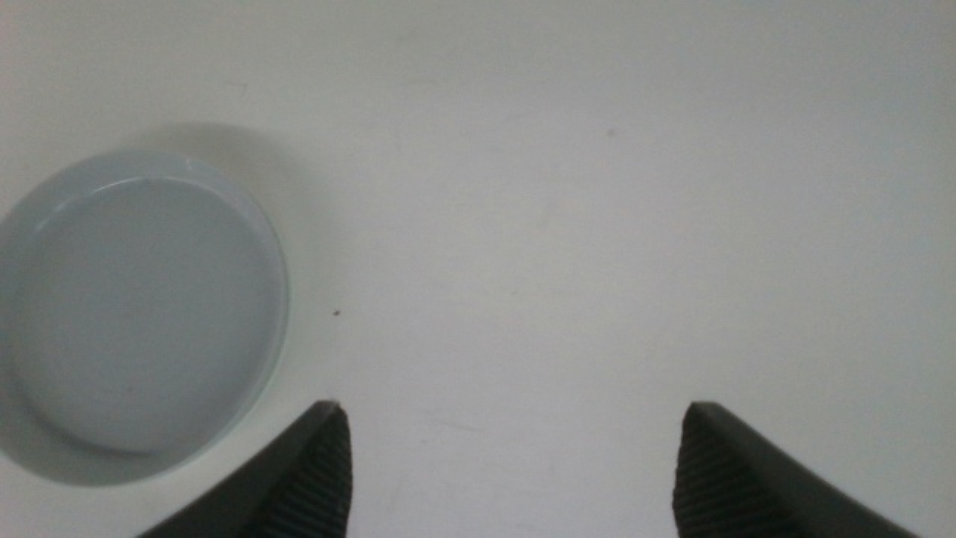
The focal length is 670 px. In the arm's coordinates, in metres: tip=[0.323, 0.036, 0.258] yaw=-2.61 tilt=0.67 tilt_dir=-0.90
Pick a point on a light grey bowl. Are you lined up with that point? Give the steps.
Light grey bowl: pixel (144, 284)
Where the gripper would land, going straight down: (543, 477)
Error right in the image ≈ -0.230 m
Error up in the image ≈ 0.108 m
Image right, in the arm's axes = (cos(yaw), sin(yaw)) = (cos(-2.61), sin(-2.61)) = (-0.862, -0.507)
Image up, in the arm's axes = (-sin(yaw), cos(yaw)) = (0.507, -0.862)
Move = error right * image right + error up * image up = -0.230 * (-0.862, -0.507) + 0.108 * (0.507, -0.862) = (0.253, 0.024) m
Target = tip + move = (0.323, 0.036) + (0.253, 0.024) = (0.576, 0.060) m
Distance to move = sqrt(0.253^2 + 0.024^2) = 0.254 m
Lined up (within 0.02 m)? 0.254 >= 0.02, so no
